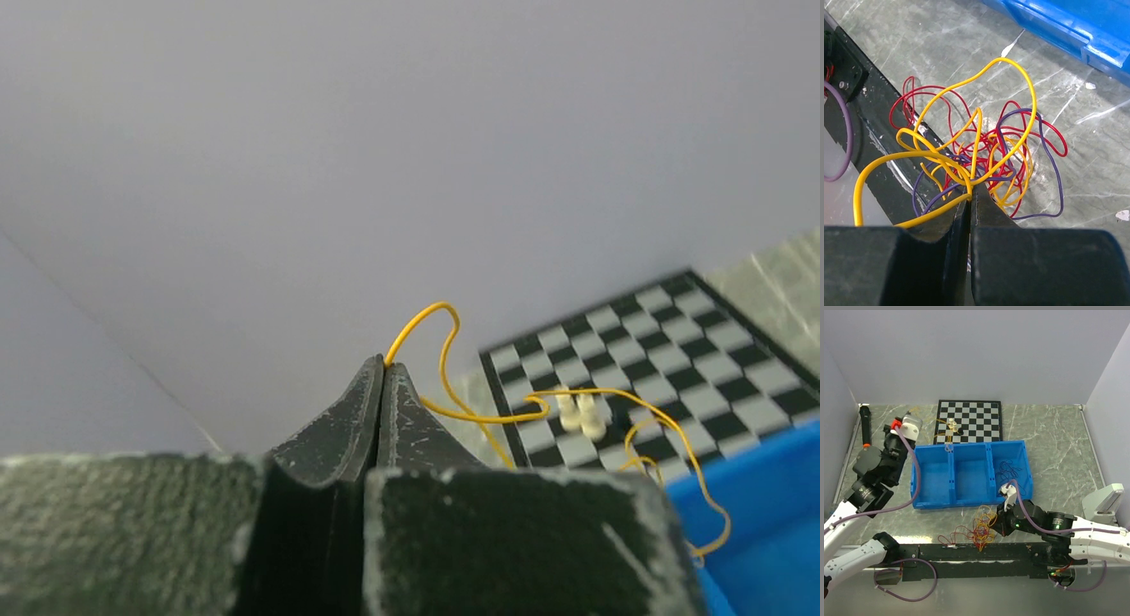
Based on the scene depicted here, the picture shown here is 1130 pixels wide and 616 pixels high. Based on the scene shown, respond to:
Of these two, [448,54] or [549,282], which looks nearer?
[448,54]

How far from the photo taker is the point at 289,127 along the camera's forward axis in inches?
20.91

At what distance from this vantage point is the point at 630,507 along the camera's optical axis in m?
0.032

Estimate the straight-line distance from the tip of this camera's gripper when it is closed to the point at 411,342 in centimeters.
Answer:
55.9

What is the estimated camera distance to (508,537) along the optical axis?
3.1 centimetres

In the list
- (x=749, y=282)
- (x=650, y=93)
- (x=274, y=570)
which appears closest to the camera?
(x=274, y=570)

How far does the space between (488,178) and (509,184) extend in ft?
0.097

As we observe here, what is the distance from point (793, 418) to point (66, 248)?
793mm

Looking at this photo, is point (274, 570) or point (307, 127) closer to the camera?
point (274, 570)

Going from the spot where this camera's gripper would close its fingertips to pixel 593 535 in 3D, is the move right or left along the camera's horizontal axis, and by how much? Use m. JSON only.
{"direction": "right", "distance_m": 0.017}

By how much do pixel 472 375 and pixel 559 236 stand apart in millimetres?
233

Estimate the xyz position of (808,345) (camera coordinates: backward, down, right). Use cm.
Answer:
(-55.0, 3.8, 44.3)

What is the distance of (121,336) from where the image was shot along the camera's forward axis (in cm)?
64.6

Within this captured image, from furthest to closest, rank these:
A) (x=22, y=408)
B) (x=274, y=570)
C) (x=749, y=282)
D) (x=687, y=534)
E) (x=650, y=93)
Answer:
1. (x=749, y=282)
2. (x=650, y=93)
3. (x=22, y=408)
4. (x=687, y=534)
5. (x=274, y=570)

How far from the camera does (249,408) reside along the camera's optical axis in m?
0.742

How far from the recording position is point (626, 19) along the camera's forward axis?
0.512 metres

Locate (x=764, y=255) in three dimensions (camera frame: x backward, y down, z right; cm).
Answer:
(-67.8, -7.7, 48.6)

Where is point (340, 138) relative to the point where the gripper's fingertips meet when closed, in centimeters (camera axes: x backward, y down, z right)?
(-39.5, -20.4, -6.8)

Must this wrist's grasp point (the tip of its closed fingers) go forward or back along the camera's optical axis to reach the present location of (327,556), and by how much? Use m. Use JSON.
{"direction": "back", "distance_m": 0.093}

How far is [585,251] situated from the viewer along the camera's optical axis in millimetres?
661

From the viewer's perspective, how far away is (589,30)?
0.513 meters

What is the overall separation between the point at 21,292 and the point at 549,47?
2.051ft

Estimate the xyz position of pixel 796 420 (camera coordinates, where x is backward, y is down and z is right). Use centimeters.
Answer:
(-47.5, 10.4, 37.2)

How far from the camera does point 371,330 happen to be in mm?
689

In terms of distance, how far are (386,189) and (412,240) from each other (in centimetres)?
7.4
